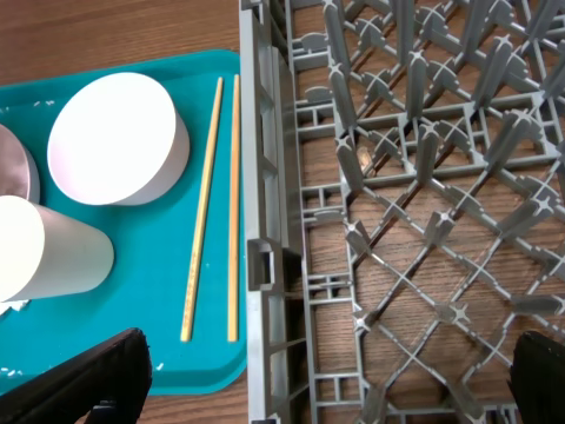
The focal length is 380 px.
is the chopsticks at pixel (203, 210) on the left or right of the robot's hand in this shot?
left
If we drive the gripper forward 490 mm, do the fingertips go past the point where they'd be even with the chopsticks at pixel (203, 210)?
yes
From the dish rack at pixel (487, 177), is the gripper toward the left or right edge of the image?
left
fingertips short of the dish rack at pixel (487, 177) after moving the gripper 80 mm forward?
yes
